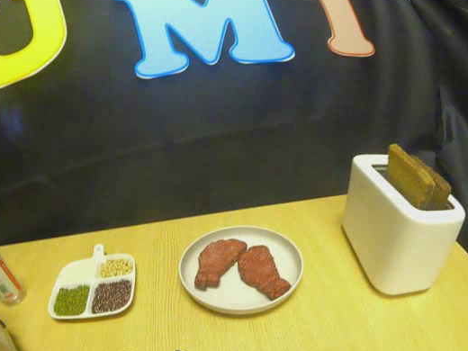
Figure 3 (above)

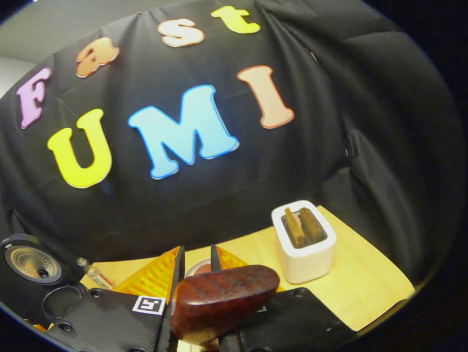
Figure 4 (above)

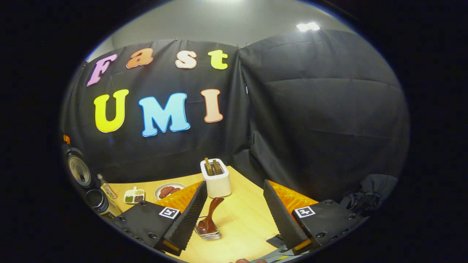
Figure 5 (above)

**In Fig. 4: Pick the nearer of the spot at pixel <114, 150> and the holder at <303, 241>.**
For the spot at pixel <114, 150> versus the holder at <303, 241>, closer to the camera is the holder at <303, 241>.

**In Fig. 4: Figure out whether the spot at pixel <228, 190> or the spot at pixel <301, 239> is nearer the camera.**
Of the spot at pixel <301, 239> and the spot at pixel <228, 190>, the camera is closer to the spot at pixel <301, 239>.

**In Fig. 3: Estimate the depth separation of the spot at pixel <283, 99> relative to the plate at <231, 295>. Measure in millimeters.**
The range offset of the spot at pixel <283, 99> beyond the plate at <231, 295> is 270 mm.

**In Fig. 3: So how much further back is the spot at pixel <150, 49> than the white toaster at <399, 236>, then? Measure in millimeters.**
Depth-wise, the spot at pixel <150, 49> exceeds the white toaster at <399, 236> by 207 mm.

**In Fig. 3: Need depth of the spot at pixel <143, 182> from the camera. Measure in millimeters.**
The photo places the spot at pixel <143, 182> at a depth of 637 mm.

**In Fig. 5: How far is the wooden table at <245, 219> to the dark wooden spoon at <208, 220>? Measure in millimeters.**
The direct distance between the wooden table at <245, 219> and the dark wooden spoon at <208, 220> works out to 176 mm.

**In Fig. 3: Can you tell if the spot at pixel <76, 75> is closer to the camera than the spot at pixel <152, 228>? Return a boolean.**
true

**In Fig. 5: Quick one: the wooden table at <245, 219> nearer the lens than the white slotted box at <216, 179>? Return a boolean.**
true

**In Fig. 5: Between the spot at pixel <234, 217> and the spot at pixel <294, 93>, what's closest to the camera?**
Of the spot at pixel <234, 217> and the spot at pixel <294, 93>, the one in front from the camera's view is the spot at pixel <234, 217>.

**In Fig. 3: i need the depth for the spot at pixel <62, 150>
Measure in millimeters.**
Relative to the camera, the spot at pixel <62, 150> sits at a depth of 552 mm.

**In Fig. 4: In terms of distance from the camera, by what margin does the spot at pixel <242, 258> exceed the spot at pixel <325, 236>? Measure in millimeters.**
The spot at pixel <242, 258> is farther from the camera than the spot at pixel <325, 236> by 211 mm.

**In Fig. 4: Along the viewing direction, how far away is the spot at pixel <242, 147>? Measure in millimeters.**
From where the picture was taken, the spot at pixel <242, 147> is about 717 mm away.

